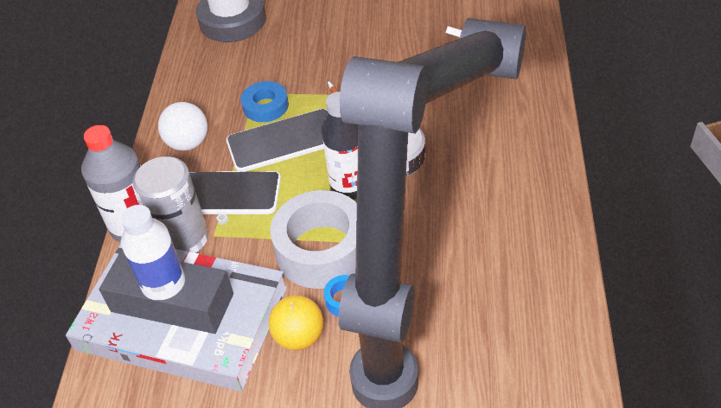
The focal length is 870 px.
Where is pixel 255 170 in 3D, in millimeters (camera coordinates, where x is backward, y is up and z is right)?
(-1175, 45, -142)

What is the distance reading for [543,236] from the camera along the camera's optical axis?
1.07m

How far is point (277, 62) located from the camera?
1.32 meters

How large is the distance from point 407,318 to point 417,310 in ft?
0.57

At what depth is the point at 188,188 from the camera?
1019 millimetres

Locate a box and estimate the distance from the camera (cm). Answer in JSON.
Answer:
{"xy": [179, 309], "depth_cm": 95.0}

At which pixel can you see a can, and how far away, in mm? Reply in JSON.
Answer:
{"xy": [172, 200], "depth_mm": 1005}

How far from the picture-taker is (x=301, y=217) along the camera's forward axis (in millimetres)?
1075

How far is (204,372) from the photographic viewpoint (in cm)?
94.9

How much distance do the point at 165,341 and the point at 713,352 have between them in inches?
58.11

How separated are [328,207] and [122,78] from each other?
75.81 inches

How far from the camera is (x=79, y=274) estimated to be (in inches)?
90.23

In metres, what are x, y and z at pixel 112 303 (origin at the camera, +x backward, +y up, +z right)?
(-0.983, -0.113, -0.281)

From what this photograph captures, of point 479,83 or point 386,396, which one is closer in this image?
point 386,396

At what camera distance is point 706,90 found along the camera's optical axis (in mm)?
2571

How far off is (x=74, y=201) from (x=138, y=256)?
5.513 ft

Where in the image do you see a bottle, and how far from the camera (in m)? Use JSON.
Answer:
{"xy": [151, 254], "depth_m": 0.891}

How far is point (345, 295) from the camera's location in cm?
81.9

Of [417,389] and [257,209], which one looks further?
[257,209]
